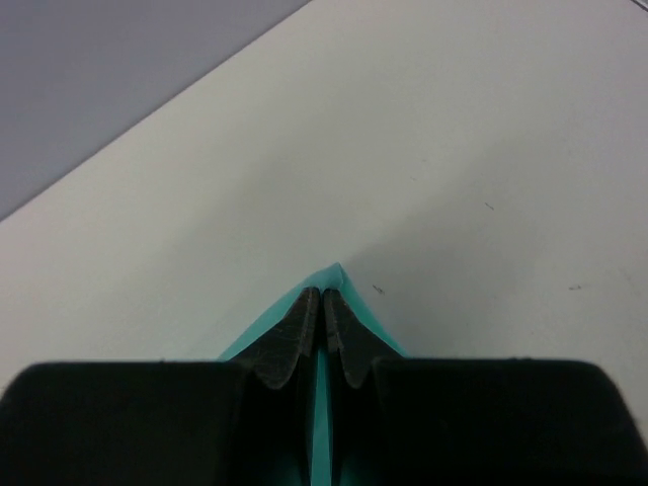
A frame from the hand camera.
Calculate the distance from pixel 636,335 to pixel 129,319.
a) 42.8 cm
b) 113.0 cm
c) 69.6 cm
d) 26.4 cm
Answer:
d)
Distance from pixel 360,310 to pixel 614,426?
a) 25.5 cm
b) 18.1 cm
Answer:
b)
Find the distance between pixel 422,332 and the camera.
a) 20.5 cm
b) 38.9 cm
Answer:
a)
